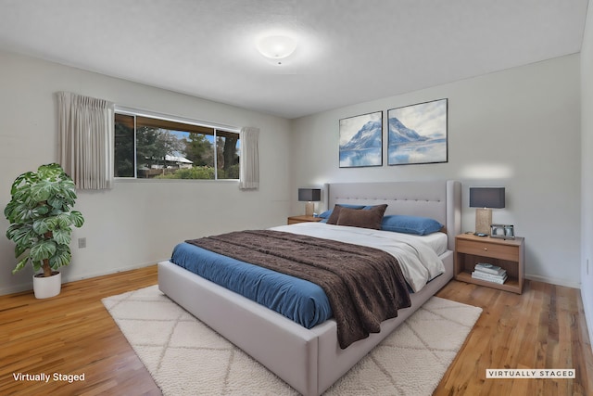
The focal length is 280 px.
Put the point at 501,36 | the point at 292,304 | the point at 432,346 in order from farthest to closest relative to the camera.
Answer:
the point at 501,36 → the point at 432,346 → the point at 292,304

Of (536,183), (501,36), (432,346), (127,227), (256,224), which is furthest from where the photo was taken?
(256,224)

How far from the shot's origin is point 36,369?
1844 mm

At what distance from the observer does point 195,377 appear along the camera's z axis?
5.71ft

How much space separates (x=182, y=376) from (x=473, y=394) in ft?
5.72

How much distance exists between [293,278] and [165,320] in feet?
4.54

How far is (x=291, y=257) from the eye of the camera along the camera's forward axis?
7.68 feet

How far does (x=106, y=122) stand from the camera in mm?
3666

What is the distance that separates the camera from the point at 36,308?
8.98 ft

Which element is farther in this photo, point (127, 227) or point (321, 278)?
point (127, 227)

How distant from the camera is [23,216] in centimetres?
280

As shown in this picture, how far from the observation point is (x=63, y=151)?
11.0 ft

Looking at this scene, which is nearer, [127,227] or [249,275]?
[249,275]

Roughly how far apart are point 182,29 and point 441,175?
366cm

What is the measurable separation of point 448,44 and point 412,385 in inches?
120

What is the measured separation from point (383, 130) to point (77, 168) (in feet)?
14.2

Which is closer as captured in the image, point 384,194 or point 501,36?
point 501,36

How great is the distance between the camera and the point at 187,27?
2539mm

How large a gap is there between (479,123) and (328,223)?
95.6 inches

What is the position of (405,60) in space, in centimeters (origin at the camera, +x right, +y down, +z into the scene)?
(125, -157, 319)

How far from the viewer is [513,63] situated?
328 centimetres

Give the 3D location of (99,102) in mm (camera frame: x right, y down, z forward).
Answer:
(-2531, -1227, 3578)

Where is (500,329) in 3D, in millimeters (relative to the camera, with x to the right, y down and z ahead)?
(1685, 1085, 2295)
